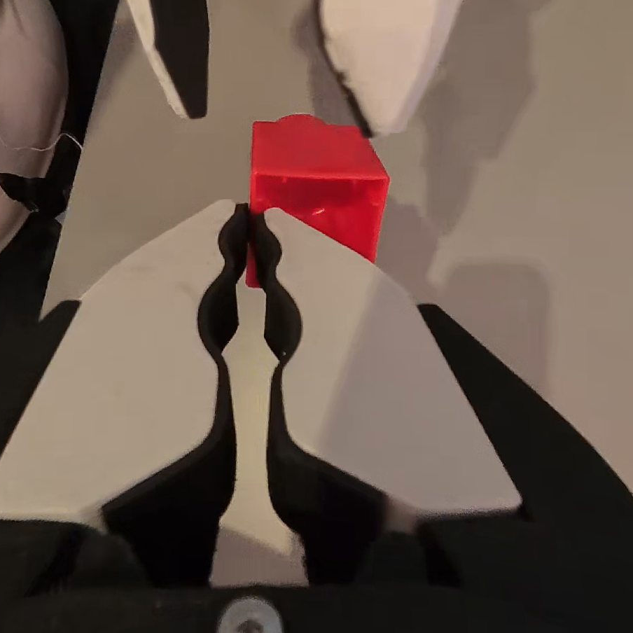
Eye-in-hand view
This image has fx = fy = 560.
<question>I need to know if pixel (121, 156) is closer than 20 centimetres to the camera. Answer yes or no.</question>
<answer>No.</answer>
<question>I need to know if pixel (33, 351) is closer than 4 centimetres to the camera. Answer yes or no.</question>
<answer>No.</answer>
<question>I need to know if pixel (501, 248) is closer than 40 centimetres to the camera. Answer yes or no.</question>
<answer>Yes.</answer>
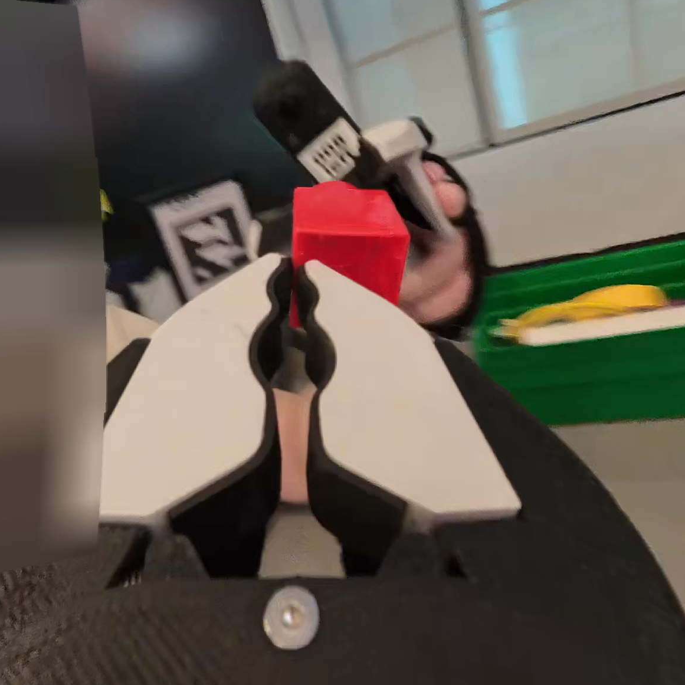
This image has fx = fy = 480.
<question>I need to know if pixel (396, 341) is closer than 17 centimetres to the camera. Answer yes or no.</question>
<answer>Yes.</answer>
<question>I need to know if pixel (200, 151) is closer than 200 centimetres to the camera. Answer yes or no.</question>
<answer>Yes.</answer>
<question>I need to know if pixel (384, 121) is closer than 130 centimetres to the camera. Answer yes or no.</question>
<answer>No.</answer>
